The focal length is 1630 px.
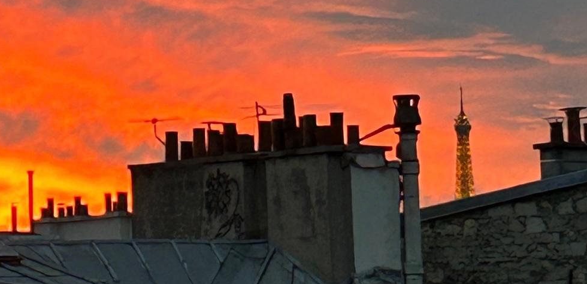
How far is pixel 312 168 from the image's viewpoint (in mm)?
19031

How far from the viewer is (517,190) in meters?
21.4

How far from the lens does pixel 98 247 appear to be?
60.5ft

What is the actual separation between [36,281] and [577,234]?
8.10 meters

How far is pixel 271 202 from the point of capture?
64.2 feet

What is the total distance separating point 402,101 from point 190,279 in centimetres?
334

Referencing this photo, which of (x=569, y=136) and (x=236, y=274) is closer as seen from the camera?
(x=236, y=274)

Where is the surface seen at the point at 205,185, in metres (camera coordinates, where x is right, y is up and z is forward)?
(-1.11, -0.54, 20.56)

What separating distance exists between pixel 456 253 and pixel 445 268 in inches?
9.7

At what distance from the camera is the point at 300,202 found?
62.8 ft

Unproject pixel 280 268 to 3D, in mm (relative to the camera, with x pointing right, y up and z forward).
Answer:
(-160, -1510, 19373)

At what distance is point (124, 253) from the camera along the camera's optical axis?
1862 centimetres

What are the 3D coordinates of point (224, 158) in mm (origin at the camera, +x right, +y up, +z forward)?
(-850, -208, 20201)

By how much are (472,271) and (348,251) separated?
320cm

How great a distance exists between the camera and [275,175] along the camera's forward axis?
19.5 m

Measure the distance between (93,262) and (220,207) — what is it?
2.64 meters

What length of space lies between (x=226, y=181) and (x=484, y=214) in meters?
3.68

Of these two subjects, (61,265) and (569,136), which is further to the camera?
(569,136)

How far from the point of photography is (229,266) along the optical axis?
19403mm

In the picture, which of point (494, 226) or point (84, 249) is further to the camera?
point (494, 226)

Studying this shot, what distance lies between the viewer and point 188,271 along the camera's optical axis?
19089mm
